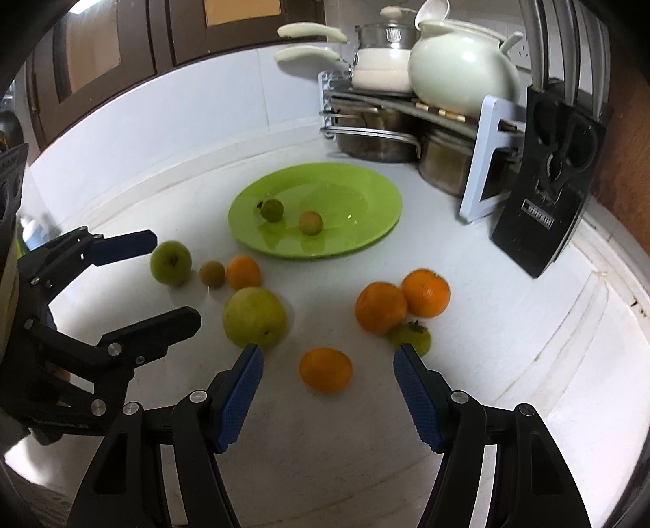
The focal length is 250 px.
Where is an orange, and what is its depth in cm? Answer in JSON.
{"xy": [326, 369], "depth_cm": 15.4}
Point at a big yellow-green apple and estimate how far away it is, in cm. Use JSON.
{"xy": [253, 318], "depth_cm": 16.4}
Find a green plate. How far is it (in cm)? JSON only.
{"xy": [365, 191], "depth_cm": 33.2}
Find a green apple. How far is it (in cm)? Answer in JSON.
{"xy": [171, 263], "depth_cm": 22.2}
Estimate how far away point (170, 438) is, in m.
0.057
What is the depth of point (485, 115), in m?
0.173
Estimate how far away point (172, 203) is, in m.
0.382
